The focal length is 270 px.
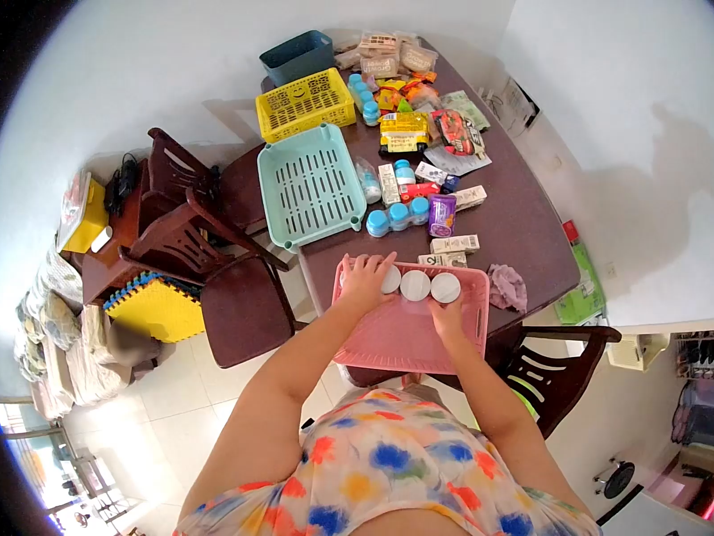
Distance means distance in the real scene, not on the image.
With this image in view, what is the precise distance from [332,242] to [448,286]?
1.154 ft

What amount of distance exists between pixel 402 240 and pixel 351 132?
1.431 ft

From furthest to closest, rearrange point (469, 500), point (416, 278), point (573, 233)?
point (573, 233) → point (416, 278) → point (469, 500)

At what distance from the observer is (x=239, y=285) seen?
107.2 cm

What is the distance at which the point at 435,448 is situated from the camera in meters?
0.256

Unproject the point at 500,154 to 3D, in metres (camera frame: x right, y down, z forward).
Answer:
(0.458, -0.381, 0.752)

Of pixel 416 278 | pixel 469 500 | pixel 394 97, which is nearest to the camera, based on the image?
pixel 469 500

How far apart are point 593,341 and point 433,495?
630mm

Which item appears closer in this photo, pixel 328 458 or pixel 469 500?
pixel 469 500

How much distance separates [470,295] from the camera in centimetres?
66.2

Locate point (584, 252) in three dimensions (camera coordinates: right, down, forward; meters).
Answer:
(1.214, -0.100, 1.100)

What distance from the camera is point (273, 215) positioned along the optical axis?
0.741 m

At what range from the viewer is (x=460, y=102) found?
77.9 cm

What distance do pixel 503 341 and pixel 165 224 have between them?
1320 mm

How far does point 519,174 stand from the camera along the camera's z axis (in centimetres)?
73.2

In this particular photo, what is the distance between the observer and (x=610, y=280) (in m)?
0.946

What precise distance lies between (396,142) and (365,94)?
0.685 ft

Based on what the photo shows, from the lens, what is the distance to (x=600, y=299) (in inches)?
41.61

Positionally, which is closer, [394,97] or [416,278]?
[416,278]

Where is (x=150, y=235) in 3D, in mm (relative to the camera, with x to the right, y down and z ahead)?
(-684, -111, 707)

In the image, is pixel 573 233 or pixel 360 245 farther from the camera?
pixel 573 233

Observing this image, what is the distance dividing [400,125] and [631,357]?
1.723m

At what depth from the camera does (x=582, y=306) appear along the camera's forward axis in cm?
105.9
